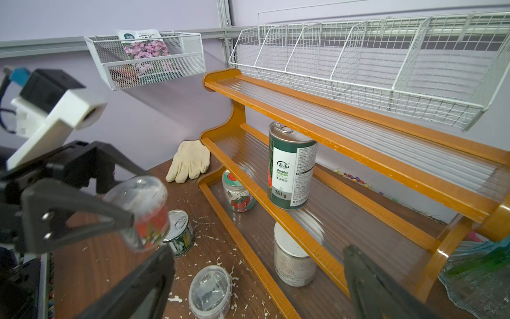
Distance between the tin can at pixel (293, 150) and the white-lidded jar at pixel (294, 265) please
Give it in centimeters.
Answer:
around 18.5 cm
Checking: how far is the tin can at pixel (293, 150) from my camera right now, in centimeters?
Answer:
around 23.6 cm
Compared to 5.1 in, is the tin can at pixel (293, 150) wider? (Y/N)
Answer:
N
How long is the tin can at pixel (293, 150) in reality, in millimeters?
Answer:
around 121 mm
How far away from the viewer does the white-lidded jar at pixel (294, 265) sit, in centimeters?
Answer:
around 29.4 cm
